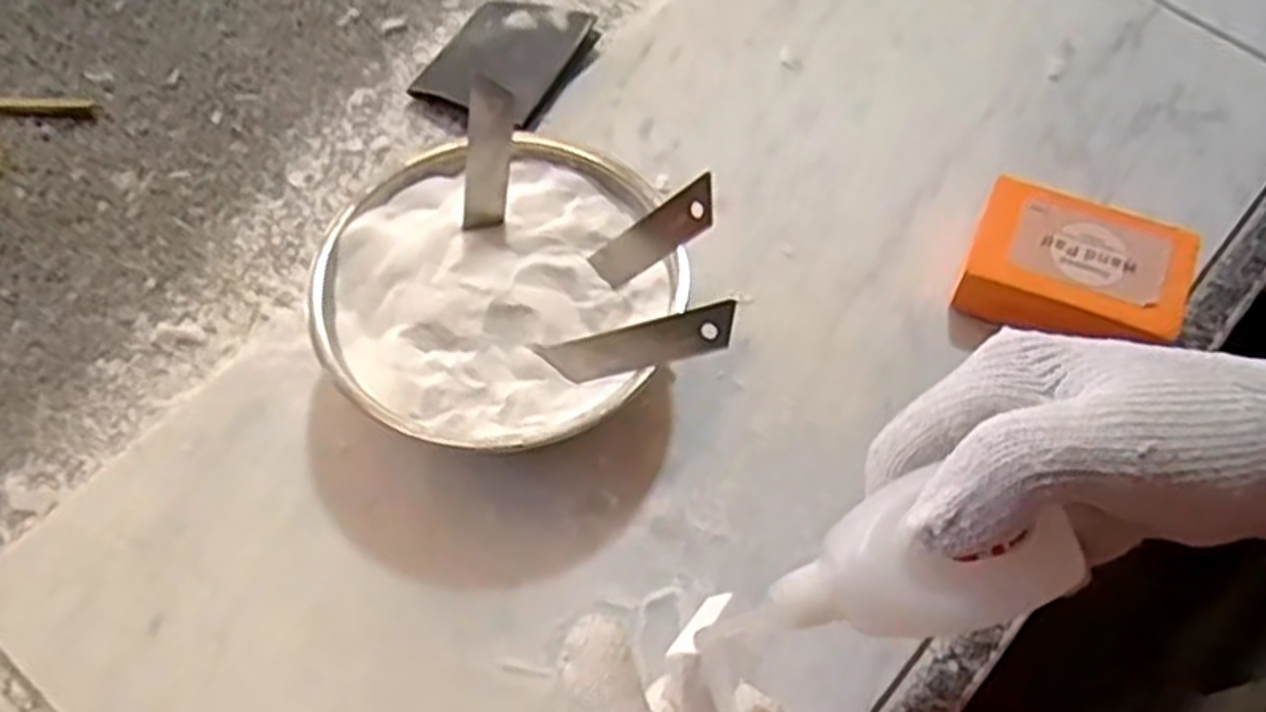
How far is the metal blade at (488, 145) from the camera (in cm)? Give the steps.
Endpoints: (491, 80), (484, 231)
True span: about 6.3 cm
Apparent span = sqrt((491 - 484)^2 + (231 - 80)^2) = 151 px
Focal length: about 970 px
Distance from the camera = focal length * true span / apparent span = 970 * 6.3 / 151 = 40.5 cm
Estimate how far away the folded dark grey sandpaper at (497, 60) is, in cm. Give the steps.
Endpoints: (410, 93), (594, 18)
True span: about 10.3 cm
Apparent span = sqrt((594 - 410)^2 + (93 - 18)^2) = 199 px
Distance from the camera = focal length * true span / apparent span = 970 * 10.3 / 199 = 50.2 cm
